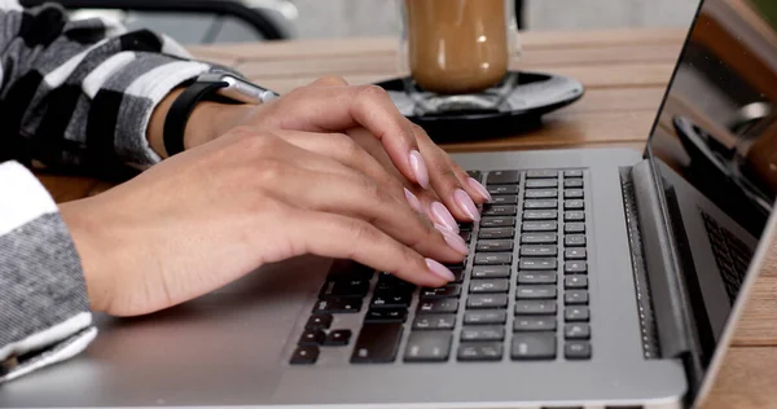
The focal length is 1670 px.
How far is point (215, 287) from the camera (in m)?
0.695
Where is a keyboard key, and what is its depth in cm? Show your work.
Position in the image: (377, 343)
Edge pixels: (351, 361), (402, 326)
Apparent size = sqrt((402 - 351)^2 + (361 - 326)^2) = 62 px
Actual size: about 2.4 cm
Distance = focal length * actual size / apparent size = 1670 * 2.4 / 62 = 64.6 cm
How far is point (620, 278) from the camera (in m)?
0.696
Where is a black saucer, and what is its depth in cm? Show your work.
Position in the image: (501, 118)
Edge pixels: (408, 118), (582, 95)
Apparent size = sqrt((582 - 408)^2 + (118 - 95)^2) = 176 px
Actual size: about 10.4 cm
Distance = focal length * actual size / apparent size = 1670 * 10.4 / 176 = 98.7 cm
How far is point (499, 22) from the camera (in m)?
0.997
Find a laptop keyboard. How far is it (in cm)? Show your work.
Position in the image: (484, 289)
Edge pixels: (290, 361), (585, 242)
Apparent size = sqrt((585 - 290)^2 + (361 - 242)^2) = 318 px
Actual size: about 13.1 cm
Distance = focal length * actual size / apparent size = 1670 * 13.1 / 318 = 68.8 cm
